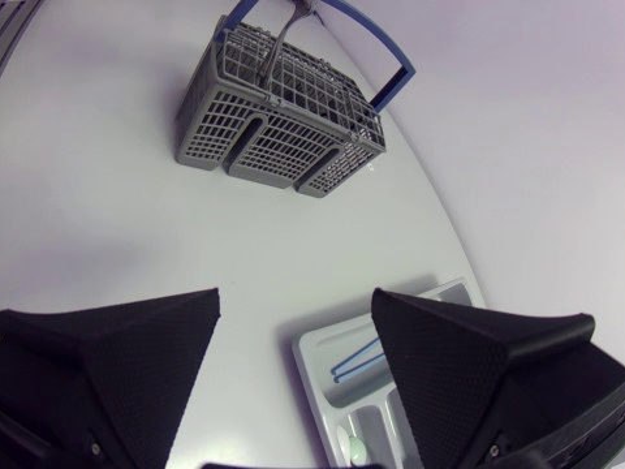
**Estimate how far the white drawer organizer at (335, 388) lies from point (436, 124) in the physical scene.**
The distance of point (436, 124) from the white drawer organizer at (335, 388) is about 0.69 m.

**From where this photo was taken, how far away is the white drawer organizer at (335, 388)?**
The white drawer organizer at (335, 388) appears at a camera distance of 0.29 m.

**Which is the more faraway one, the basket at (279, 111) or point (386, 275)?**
Of the two, the basket at (279, 111) and point (386, 275), the farther is point (386, 275).

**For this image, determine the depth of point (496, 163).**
Point (496, 163) has a depth from the camera of 0.60 m.

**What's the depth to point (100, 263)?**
In this image, the depth of point (100, 263) is roughly 0.20 m.

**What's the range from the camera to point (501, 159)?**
Point (501, 159) appears at a camera distance of 0.59 m.

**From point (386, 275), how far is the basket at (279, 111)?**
A string stretched from point (386, 275) to the basket at (279, 111) would measure 0.28 m.

